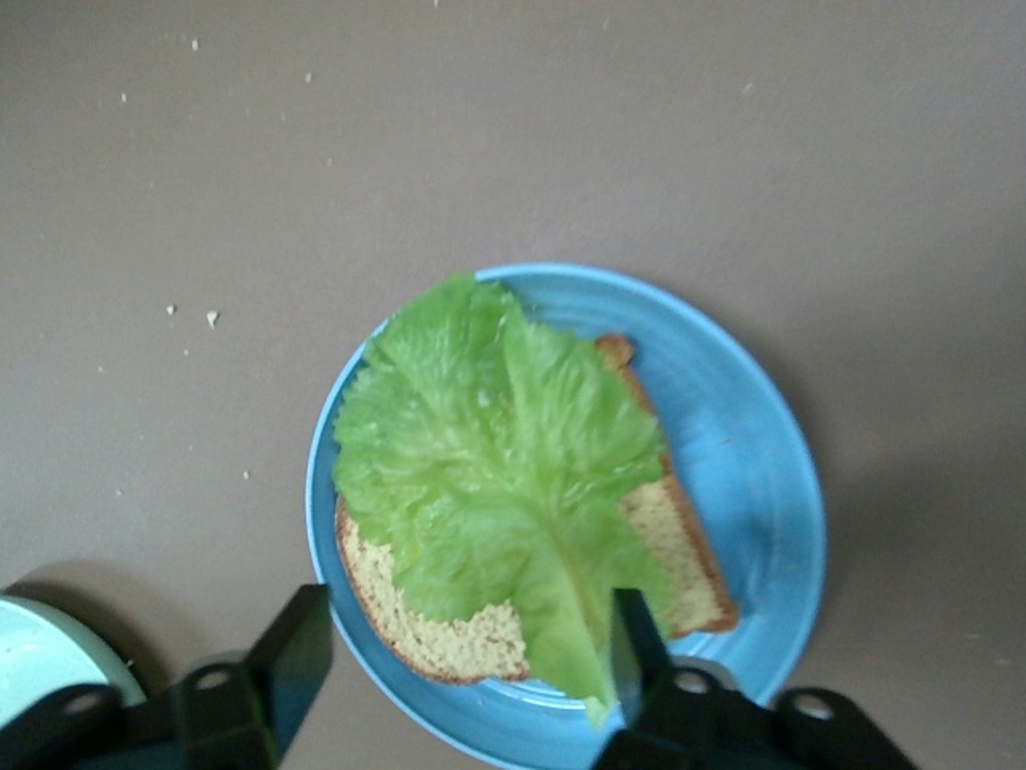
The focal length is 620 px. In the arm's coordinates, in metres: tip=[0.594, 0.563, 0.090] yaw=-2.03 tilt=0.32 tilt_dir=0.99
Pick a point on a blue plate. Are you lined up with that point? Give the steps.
Blue plate: pixel (743, 461)
Spot straight below the gripper: (534, 547)
Gap right in the image ~ 0.069 m
Gap up in the image ~ 0.027 m
Image right, in the arm's axes = (cos(yaw), sin(yaw)) = (cos(-2.03), sin(-2.03)) = (-0.443, -0.896)
Image up, in the arm's axes = (-sin(yaw), cos(yaw)) = (0.896, -0.443)
Move = gap right * image right + gap up * image up = 0.069 * (-0.443, -0.896) + 0.027 * (0.896, -0.443) = (-0.006, -0.074) m
Goal = tip + move = (0.594, 0.563) + (-0.006, -0.074) = (0.588, 0.489) m
Distance to move = sqrt((-0.006)**2 + (-0.074)**2) = 0.074 m
Lined up (within 0.02 m)? 0.074 >= 0.02, so no
